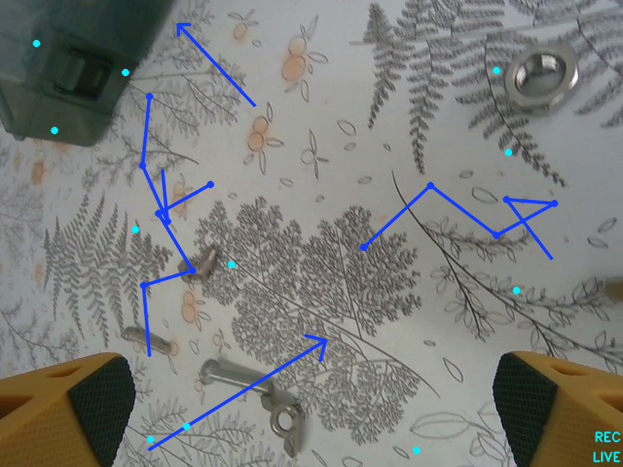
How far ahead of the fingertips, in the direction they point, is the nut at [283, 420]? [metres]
0.044
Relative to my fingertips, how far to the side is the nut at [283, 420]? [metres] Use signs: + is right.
-0.013
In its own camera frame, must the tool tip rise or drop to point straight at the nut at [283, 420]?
down
